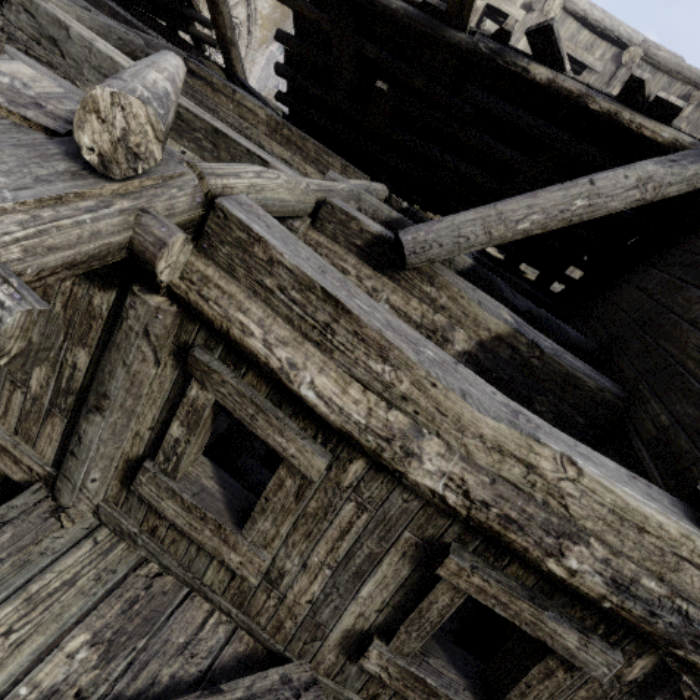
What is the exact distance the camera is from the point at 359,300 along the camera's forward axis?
329 centimetres

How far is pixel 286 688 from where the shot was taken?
3718 mm

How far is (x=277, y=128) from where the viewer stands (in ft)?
30.6

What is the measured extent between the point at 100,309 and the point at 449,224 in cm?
353

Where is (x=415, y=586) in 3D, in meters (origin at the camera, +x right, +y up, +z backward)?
(0.50, -1.82, -3.54)

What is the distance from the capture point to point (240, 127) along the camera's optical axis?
9469mm

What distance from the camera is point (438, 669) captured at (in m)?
3.72

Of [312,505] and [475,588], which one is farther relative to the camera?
[312,505]

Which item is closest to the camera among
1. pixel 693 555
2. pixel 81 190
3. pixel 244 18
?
pixel 81 190

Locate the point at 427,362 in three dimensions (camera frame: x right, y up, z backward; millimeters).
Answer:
(505, -89, -3133)

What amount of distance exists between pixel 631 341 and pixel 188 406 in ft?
18.3

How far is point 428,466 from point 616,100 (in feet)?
19.9

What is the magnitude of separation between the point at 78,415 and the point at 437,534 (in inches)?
122

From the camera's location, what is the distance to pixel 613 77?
40.0 feet

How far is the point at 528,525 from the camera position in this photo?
10.1ft

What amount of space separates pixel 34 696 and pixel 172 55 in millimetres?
6212

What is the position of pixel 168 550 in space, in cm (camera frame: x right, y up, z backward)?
(-166, -184, -415)

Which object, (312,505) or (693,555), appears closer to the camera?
(693,555)

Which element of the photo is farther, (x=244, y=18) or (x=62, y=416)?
(x=244, y=18)

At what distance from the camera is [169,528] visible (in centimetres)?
410

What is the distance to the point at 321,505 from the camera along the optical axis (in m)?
3.64

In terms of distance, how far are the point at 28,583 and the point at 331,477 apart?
251 centimetres

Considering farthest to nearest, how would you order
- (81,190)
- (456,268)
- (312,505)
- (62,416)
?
(456,268) → (62,416) → (312,505) → (81,190)
